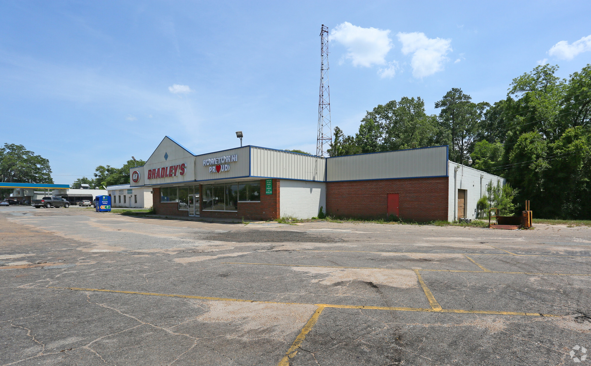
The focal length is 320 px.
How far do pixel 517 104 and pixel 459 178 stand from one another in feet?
81.8

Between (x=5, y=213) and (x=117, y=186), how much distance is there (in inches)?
979

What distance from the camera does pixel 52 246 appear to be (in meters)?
12.1

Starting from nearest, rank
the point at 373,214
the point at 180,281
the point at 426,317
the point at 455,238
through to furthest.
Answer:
1. the point at 426,317
2. the point at 180,281
3. the point at 455,238
4. the point at 373,214

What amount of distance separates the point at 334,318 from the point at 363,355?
1149mm

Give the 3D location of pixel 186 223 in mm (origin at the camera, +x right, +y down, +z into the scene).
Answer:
(-8132, 2982, 23922)

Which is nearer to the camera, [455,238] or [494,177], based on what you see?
[455,238]

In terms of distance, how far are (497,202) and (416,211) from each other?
390 inches

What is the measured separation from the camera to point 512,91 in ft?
142

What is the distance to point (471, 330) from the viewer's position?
4414 millimetres

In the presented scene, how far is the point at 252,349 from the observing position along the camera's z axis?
153 inches

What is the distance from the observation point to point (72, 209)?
2117 inches

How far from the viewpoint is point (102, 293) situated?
620 centimetres

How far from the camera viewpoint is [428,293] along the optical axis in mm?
6020

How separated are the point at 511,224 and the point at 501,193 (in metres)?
10.1

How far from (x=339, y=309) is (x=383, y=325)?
33.4 inches

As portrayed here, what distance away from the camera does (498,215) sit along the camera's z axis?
88.3 ft

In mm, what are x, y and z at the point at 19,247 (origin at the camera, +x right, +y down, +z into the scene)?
(-10289, 2400, 12000)

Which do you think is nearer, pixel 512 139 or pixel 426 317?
pixel 426 317

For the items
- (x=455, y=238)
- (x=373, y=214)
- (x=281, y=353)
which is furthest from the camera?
(x=373, y=214)

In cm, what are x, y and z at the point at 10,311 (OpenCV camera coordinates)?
(-464, 209, 524)

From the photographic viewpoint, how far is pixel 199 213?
96.0 ft

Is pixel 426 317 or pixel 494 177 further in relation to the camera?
pixel 494 177
